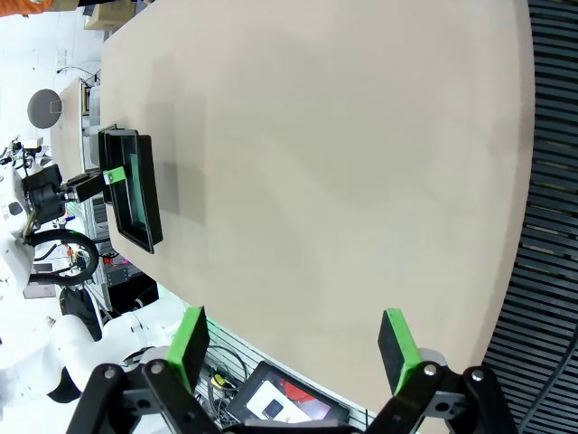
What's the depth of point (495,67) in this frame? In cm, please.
19.7 centimeters
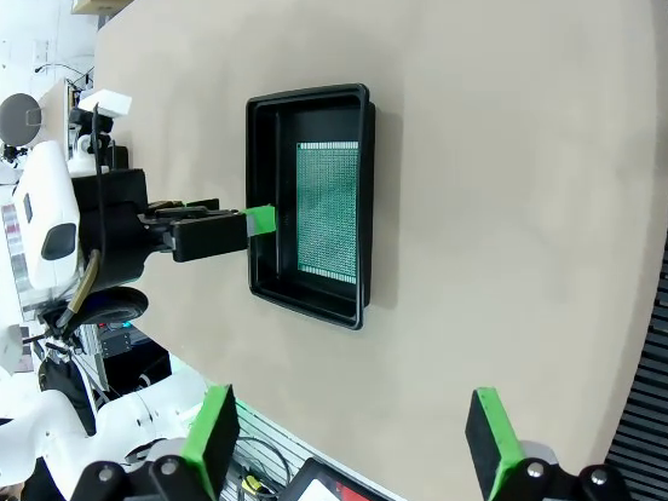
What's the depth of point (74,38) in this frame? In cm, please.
268.1 centimeters
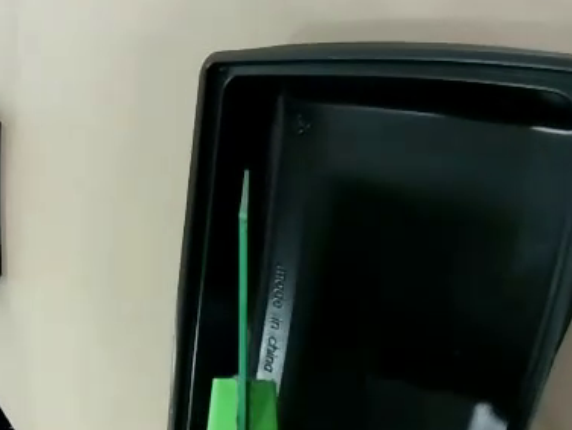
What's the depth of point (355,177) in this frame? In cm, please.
18.3 centimeters
